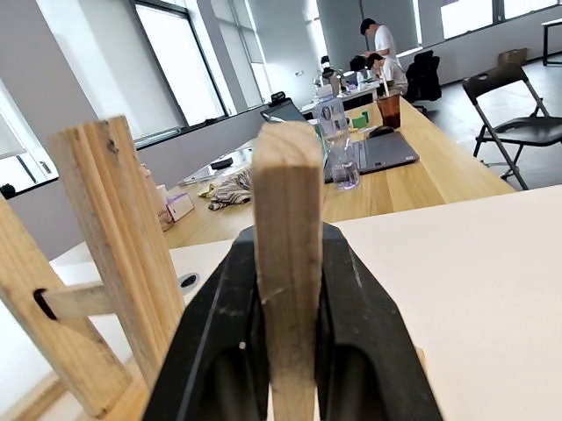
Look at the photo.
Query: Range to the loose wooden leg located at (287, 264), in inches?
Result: Approximately 2.3 in.
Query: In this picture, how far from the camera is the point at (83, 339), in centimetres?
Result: Estimated at 24.5 cm.
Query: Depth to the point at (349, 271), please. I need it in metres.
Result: Approximately 0.065 m.
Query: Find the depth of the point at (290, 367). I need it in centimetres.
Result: Maybe 7.1 cm.
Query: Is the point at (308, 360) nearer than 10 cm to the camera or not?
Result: Yes.
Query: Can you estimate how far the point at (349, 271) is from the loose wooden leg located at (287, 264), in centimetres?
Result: It comes to 1.7 cm.
